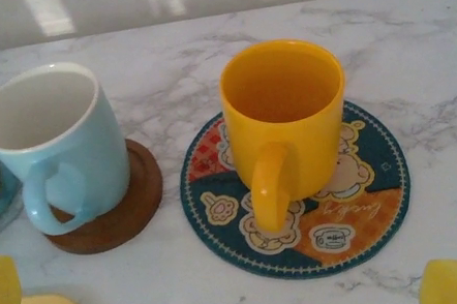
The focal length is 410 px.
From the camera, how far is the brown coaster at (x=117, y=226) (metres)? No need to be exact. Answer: 0.31 metres from the camera.
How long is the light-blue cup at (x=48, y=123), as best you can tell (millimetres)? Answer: Best guess, 120 millimetres.
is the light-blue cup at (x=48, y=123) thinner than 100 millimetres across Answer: yes
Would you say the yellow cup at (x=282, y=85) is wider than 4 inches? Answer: no
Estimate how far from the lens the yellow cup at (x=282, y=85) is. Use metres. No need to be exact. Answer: It's 0.30 metres away.
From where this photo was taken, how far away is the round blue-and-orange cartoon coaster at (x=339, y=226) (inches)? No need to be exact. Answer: Somewhere near 12 inches.
